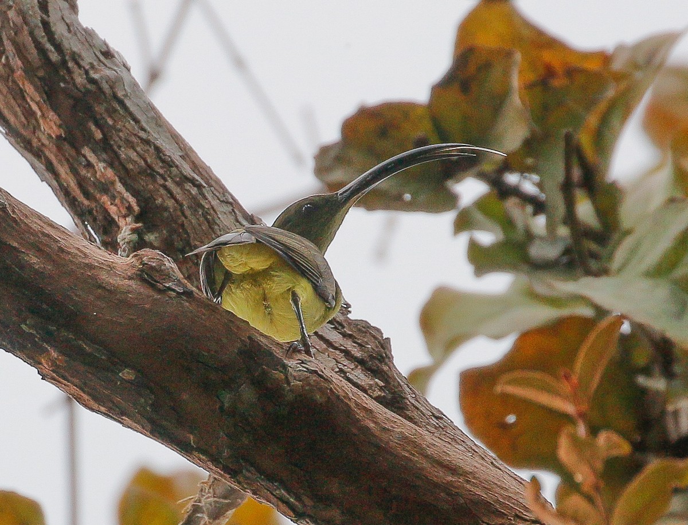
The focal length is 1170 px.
From where this photo was taken, how far away is the surface at (301,422)?
0.280 meters
I want to know how far the surface at (570,335) is from the camera.
0.390 meters
which one is more distant the surface at (517,217) or the surface at (61,375)
the surface at (517,217)
